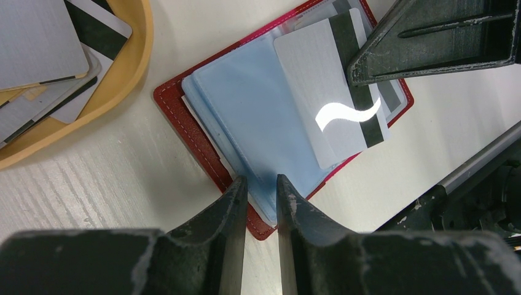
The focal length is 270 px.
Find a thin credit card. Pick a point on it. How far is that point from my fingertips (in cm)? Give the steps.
Where the fingertips would meet: at (261, 181), depth: about 14.9 cm
Thin credit card: at (342, 116), depth: about 16.7 cm
Forward = object depth - fingertip depth = 16.7 - 14.9 = 1.8 cm
Right of the fingertips: about 5.1 cm
Down from the fingertips: about -3.9 cm
Straight-line distance = sqrt(forward^2 + right^2 + down^2) = sqrt(1.8^2 + 5.1^2 + (-3.9)^2) = 6.7 cm
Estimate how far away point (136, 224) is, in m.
0.132
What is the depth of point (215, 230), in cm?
7.6
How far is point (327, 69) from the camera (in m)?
0.161
